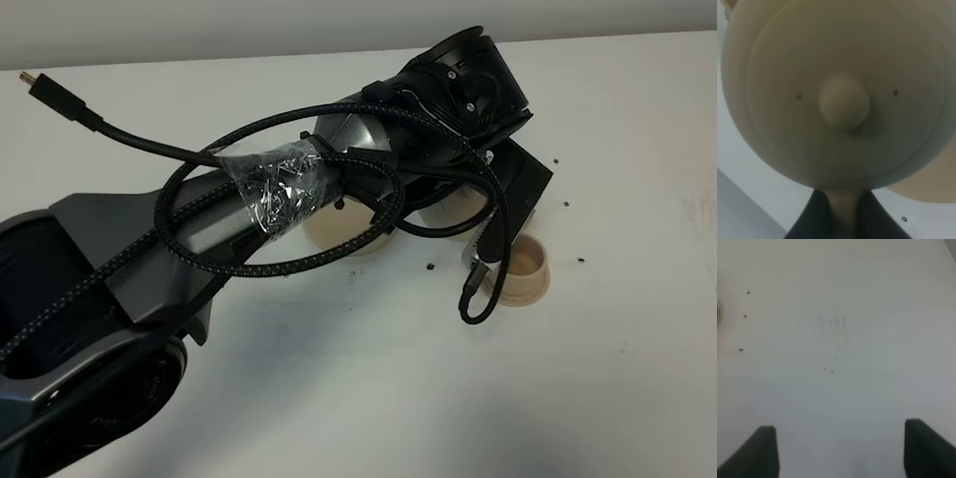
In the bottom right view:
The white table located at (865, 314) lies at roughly forty-six centimetres from the camera.
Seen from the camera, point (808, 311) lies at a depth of forty-six centimetres.
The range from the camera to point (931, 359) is forty-one centimetres.
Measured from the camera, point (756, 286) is fifty centimetres away.
